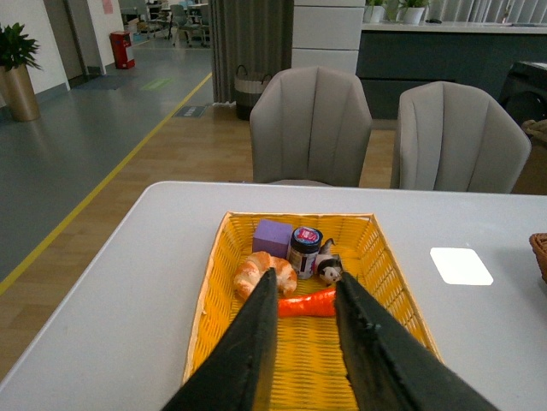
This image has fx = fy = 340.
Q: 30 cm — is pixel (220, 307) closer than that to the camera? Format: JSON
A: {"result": false}
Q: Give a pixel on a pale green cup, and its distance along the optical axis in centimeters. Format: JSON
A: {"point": null, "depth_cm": null}
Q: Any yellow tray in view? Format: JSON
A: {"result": true}
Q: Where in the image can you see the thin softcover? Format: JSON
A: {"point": null}
